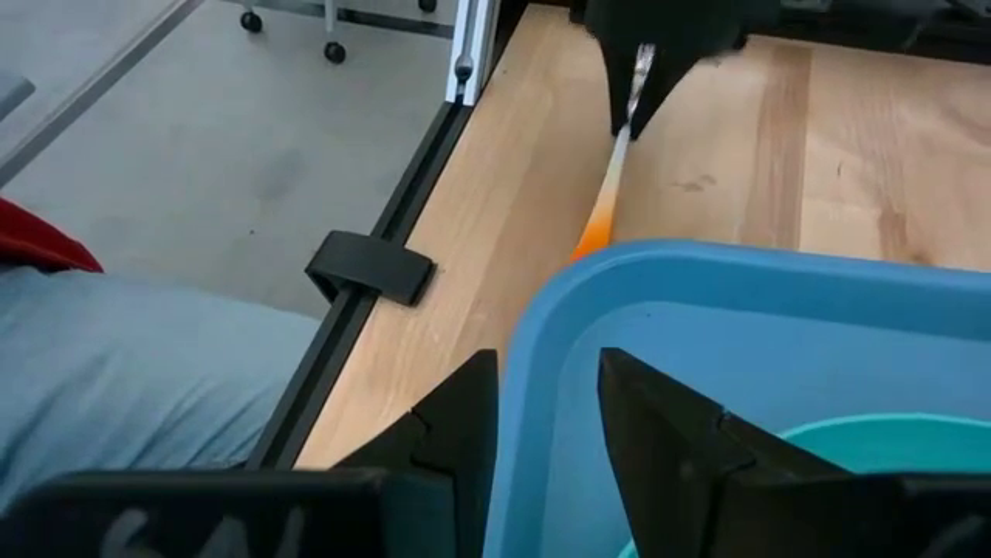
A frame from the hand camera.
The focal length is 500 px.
Along the direction of approach, how far does the clamp located at (x=372, y=267) lie ahead of the tips, in m? Digits only.
=> 0.118
Does the end effector need a leftward or rightward shift to align with the clamp located at (x=372, y=267)?
=> left
